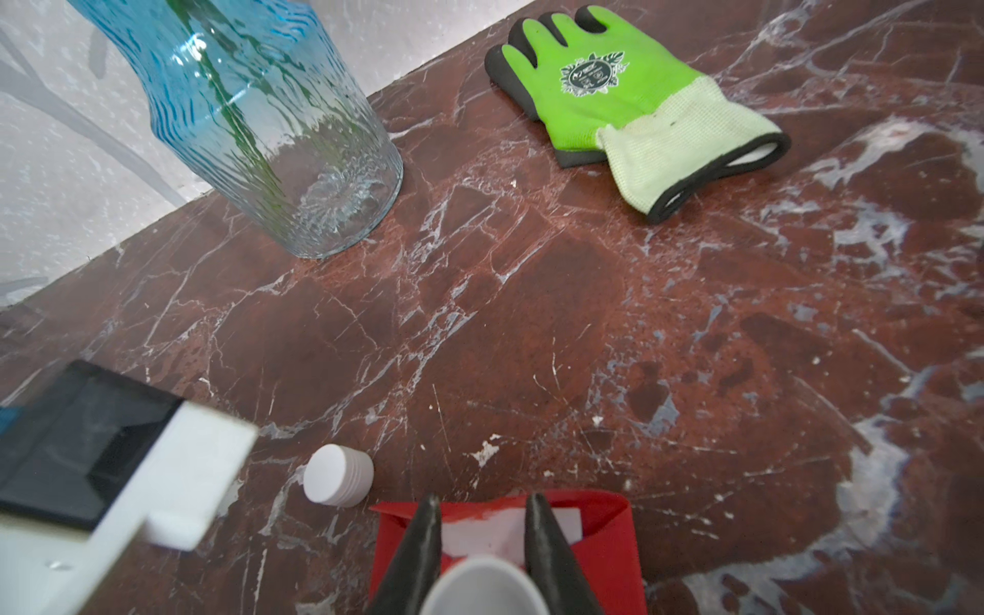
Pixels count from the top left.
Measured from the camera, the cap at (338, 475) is 16 centimetres away.
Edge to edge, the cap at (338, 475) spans 3 centimetres.
